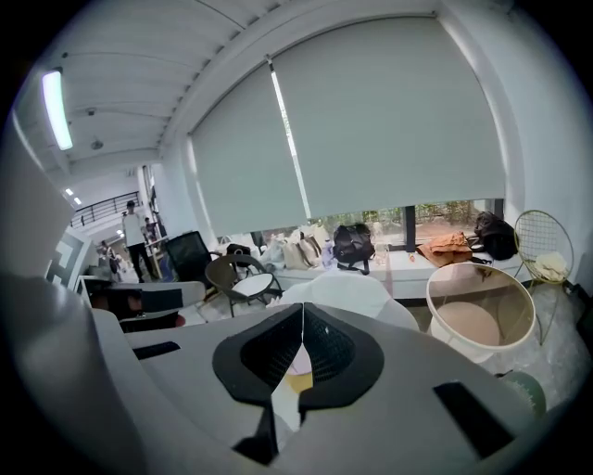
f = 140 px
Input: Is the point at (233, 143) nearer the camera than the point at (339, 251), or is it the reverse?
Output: point at (339, 251)
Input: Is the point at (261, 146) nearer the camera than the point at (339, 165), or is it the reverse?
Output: point at (339, 165)
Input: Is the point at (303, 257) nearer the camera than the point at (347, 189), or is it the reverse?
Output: point at (347, 189)
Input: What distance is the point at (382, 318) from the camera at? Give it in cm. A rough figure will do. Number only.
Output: 56
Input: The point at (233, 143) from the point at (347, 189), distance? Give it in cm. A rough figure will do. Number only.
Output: 137
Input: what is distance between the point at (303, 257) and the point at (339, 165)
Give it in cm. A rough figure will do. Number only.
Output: 79
